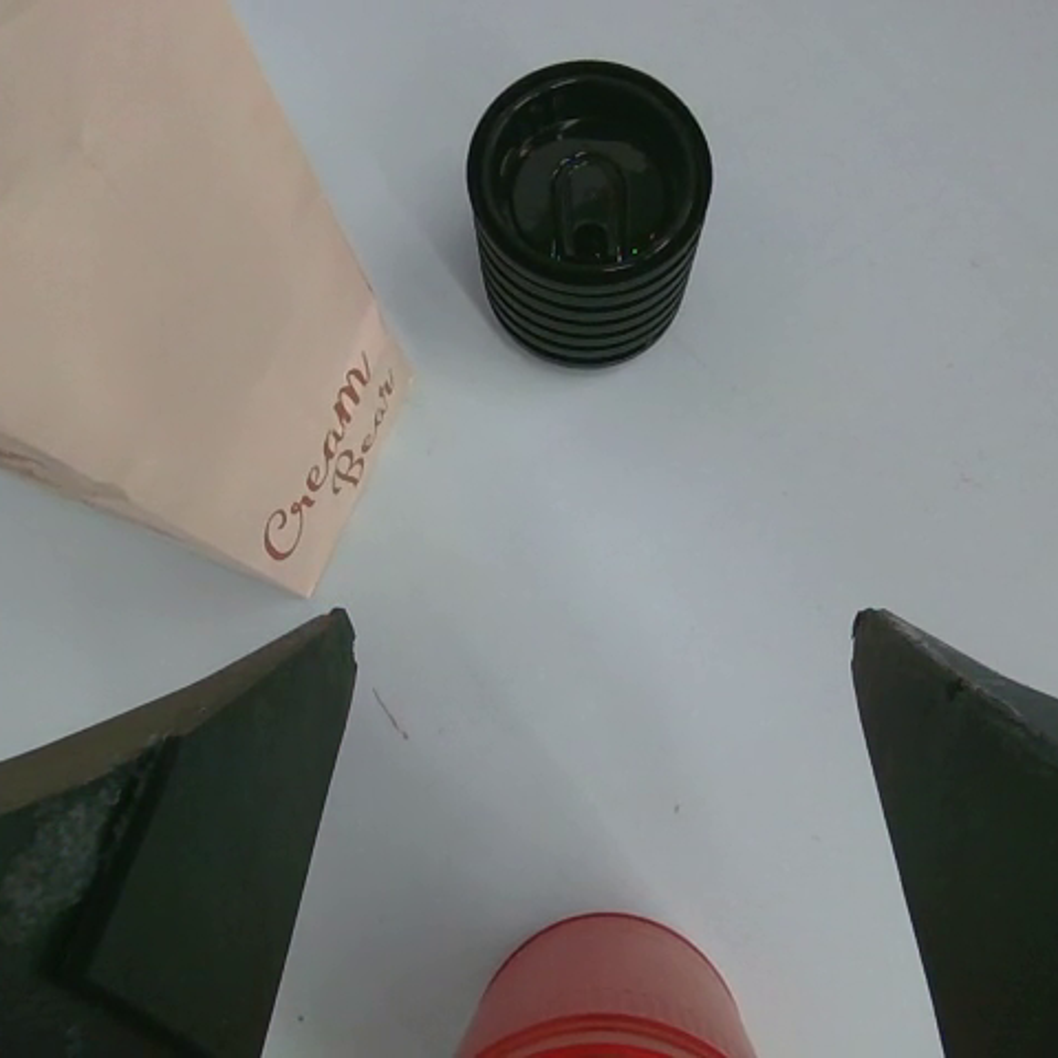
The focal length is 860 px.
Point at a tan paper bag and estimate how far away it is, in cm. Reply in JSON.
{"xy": [139, 320], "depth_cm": 20.8}
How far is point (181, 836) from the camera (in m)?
0.091
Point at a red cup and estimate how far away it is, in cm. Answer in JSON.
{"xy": [605, 986], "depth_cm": 23.2}
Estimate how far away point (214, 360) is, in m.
0.242
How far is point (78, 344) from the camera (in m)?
0.193
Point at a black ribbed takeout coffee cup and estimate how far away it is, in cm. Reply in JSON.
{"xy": [589, 175], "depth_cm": 33.2}
